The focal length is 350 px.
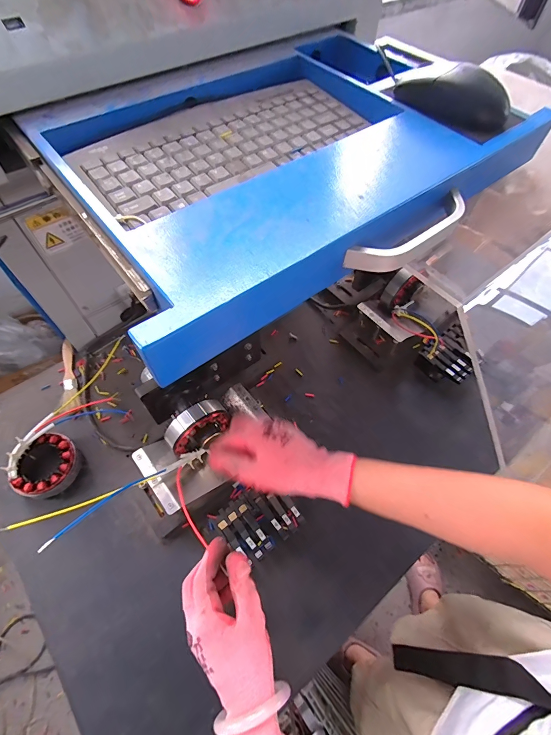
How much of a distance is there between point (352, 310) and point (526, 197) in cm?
105.2

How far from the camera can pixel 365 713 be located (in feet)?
2.113

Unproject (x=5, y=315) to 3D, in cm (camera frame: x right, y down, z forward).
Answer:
(-85.2, -16.2, 111.7)

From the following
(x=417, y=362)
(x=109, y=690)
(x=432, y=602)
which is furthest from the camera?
(x=432, y=602)

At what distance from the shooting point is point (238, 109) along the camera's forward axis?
15.00 inches

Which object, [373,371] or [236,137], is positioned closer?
[236,137]

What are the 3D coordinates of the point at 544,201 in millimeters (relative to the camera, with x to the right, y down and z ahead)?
(933, -573, 1219)

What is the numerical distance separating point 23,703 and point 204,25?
5.221ft

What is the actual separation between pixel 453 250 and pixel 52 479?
872 mm

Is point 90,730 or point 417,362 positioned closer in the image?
point 90,730

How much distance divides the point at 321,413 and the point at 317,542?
0.195 metres

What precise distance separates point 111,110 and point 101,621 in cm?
57.3

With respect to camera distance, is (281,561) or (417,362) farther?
(417,362)

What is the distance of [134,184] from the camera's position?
31.2 cm

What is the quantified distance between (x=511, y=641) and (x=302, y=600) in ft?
1.028

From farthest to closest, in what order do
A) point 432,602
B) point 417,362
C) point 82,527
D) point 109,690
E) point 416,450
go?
point 432,602
point 417,362
point 416,450
point 82,527
point 109,690

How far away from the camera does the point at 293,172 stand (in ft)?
0.980

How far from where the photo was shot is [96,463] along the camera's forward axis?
0.534 metres

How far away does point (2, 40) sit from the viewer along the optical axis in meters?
0.300

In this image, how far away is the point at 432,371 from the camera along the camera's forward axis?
609mm

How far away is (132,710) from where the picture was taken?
393 millimetres

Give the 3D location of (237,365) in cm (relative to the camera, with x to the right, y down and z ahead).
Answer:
(-5.9, -0.2, 55.3)

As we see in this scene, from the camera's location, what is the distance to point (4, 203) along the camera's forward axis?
1.364 ft
